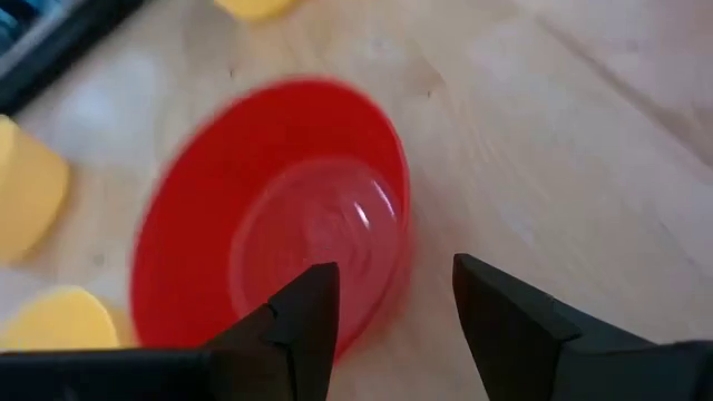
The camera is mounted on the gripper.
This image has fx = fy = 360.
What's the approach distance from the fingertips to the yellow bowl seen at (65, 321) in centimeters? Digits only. 4.4
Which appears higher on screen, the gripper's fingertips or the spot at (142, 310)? The gripper's fingertips.
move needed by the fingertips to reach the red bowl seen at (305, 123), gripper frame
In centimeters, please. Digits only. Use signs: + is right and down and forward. [-3.4, -3.4, 6.8]
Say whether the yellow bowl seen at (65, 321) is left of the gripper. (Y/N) Y.
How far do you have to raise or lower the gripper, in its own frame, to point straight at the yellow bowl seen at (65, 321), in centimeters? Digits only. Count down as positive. 5.5
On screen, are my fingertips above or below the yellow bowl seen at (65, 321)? Above.
